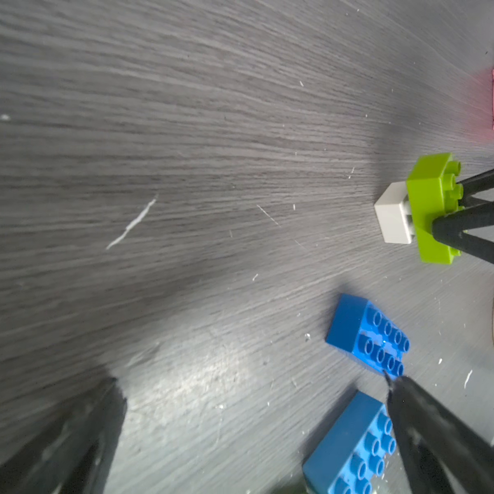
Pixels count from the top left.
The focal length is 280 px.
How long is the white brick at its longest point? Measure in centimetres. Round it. 4 cm.
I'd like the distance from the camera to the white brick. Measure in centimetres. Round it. 19 cm.
